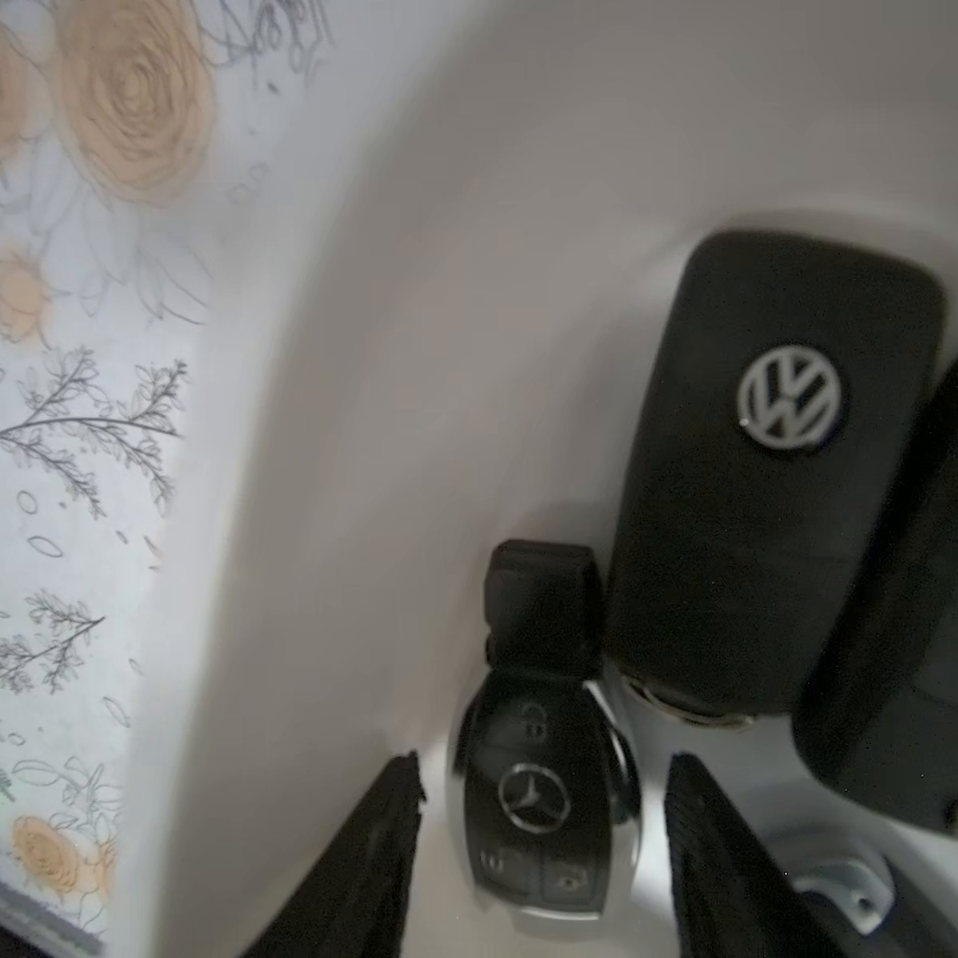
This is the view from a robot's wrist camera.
hand move to the black car key at pixel [801, 337] ... Right: 3.1 cm, then up: 7.3 cm, then forward: 0.4 cm.
